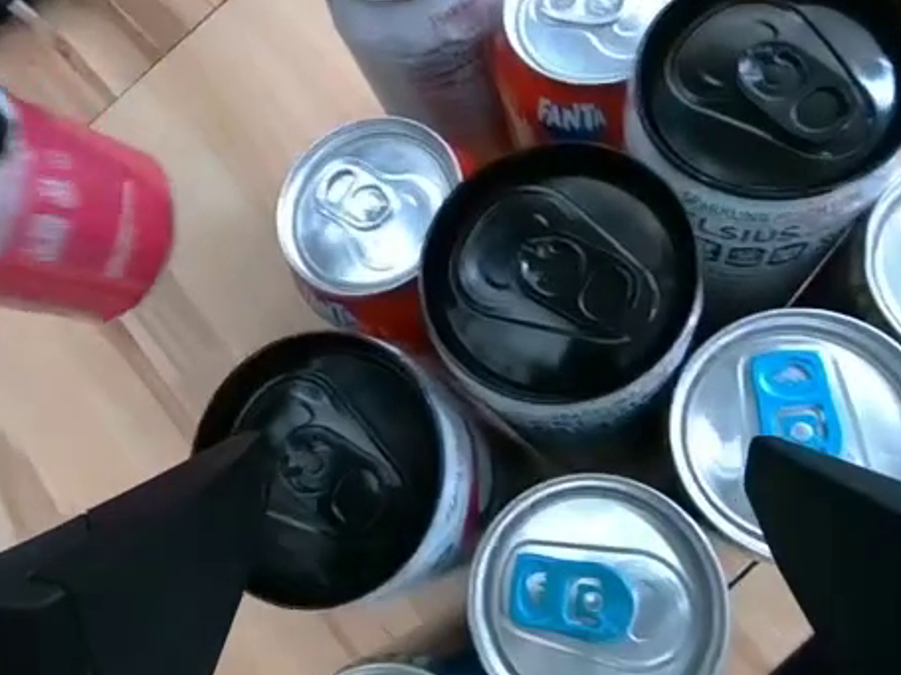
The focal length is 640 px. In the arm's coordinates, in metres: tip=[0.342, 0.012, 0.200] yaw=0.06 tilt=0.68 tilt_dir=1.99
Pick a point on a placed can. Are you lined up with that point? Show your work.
Placed can: pixel (599, 596)
Going straight down, the gripper lands at: (553, 472)
Gap right in the image ≈ 0.008 m
Gap up in the image ≈ -0.026 m
Image right, in the arm's axes = (cos(yaw), sin(yaw)) = (cos(0.06), sin(0.06)) = (0.998, 0.060)
Image up, in the arm's axes = (-sin(yaw), cos(yaw)) = (-0.060, 0.998)
Move = gap right × image right + gap up × image up = 0.008 × (0.998, 0.060) + (-0.026) × (-0.060, 0.998) = (0.010, -0.025) m
New position = tip + move = (0.342, 0.012) + (0.010, -0.025) = (0.352, -0.013) m
Distance to move = √(0.010² + (-0.025)²) = 0.027 m
Lined up (within 0.02 m)? 0.027 ≥ 0.02, so no
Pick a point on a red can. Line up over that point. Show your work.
Red can: pixel (567, 42)
Going straight down, the gripper lands at: (553, 472)
Gap right in the image ≈ 0.006 m
Gap up in the image ≈ 0.119 m
Image right, in the arm's axes = (cos(yaw), sin(yaw)) = (cos(0.06), sin(0.06)) = (0.998, 0.060)
Image up, in the arm's axes = (-sin(yaw), cos(yaw)) = (-0.060, 0.998)
Move = gap right × image right + gap up × image up = 0.006 × (0.998, 0.060) + 0.119 × (-0.060, 0.998) = (-0.001, 0.119) m
New position = tip + move = (0.342, 0.012) + (-0.001, 0.119) = (0.341, 0.131) m
Distance to move = √((-0.001)² + 0.119²) = 0.119 m
Lined up before moving (within 0.02 m)? 0.119 ≥ 0.02, so no
